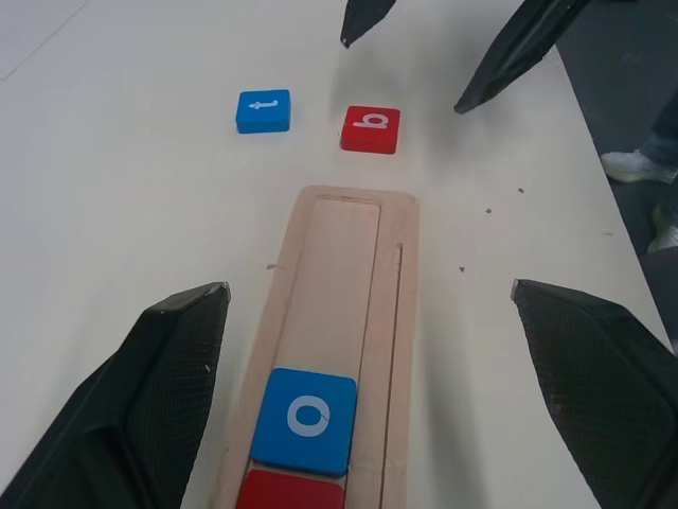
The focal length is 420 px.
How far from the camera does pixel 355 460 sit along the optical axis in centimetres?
11.6

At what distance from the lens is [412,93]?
0.244 m

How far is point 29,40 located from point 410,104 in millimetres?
291

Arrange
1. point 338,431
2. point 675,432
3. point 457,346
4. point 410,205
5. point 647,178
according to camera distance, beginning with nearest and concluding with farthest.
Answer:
point 675,432, point 338,431, point 457,346, point 410,205, point 647,178

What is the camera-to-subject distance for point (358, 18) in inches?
7.51

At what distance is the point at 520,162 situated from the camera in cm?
20.7

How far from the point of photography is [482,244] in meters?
0.175

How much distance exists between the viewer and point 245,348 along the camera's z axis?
5.80 inches

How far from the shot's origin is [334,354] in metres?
0.139

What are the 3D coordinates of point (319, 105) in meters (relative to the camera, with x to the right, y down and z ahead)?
(-0.012, -0.088, 0.241)

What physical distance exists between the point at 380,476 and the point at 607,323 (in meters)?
0.075

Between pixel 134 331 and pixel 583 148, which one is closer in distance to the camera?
pixel 134 331

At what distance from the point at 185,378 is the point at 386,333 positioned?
8.1 cm

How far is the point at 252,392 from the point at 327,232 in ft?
0.236

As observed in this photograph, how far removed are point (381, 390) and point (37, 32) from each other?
37.5 cm

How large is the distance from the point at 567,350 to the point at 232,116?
21.5 centimetres

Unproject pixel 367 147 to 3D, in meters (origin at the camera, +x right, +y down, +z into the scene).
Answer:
(0.014, -0.055, 0.210)

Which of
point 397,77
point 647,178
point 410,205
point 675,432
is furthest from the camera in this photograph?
point 647,178

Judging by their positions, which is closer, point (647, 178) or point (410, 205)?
point (410, 205)

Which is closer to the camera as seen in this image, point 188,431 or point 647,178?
point 188,431

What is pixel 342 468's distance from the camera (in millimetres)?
110

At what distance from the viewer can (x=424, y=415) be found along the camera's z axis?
13.2 centimetres

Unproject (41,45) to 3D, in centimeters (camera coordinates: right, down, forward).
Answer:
(-22.0, -15.7, 30.3)
